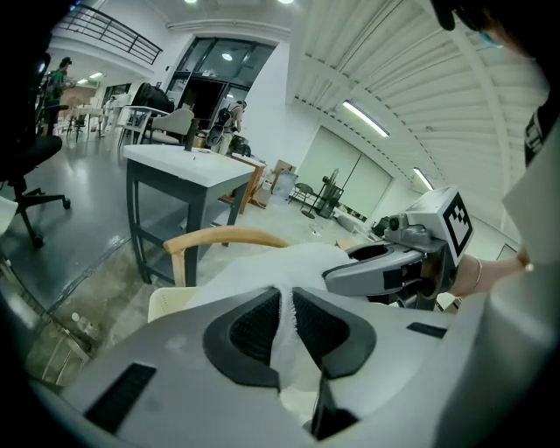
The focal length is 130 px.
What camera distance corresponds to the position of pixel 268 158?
12.363 feet

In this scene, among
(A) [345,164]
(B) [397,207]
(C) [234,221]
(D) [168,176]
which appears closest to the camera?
(D) [168,176]

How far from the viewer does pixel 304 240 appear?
7.072ft

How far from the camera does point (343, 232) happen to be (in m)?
3.592

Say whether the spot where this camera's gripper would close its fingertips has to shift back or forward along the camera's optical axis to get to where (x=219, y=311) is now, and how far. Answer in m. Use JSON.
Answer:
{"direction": "back", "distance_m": 0.046}

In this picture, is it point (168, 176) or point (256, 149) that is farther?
point (256, 149)

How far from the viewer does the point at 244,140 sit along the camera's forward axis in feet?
9.551

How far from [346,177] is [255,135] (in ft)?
10.597

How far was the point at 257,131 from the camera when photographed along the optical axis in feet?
11.149

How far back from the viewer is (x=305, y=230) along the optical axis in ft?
8.255

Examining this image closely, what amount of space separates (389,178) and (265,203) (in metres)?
4.845

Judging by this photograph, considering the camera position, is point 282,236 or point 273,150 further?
point 273,150

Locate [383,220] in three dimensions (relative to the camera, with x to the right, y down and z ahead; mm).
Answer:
(3914, -144, 4443)

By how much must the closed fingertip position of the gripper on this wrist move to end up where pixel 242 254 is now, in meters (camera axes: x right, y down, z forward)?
(-0.401, 0.244, 1.130)

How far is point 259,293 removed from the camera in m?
0.089

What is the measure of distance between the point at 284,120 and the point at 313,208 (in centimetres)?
287.9

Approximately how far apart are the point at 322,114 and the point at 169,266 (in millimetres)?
4782

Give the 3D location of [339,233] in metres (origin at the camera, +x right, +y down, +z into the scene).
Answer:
(1.481, 0.251, 3.354)

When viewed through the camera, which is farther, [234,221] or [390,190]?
[390,190]

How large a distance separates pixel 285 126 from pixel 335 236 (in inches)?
133.82

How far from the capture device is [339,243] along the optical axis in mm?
1354

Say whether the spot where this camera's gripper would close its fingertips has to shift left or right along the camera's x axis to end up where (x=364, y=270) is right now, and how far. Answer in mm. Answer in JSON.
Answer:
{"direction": "right", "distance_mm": 62}

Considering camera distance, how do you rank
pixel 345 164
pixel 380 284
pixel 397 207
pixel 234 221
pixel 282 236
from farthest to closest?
pixel 397 207, pixel 345 164, pixel 282 236, pixel 234 221, pixel 380 284

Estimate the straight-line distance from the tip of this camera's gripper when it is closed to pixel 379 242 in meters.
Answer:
0.136

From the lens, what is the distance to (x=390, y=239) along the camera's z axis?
0.501 ft

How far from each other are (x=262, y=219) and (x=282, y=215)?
2.011ft

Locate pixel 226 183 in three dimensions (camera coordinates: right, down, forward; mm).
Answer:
(-223, -159, 483)
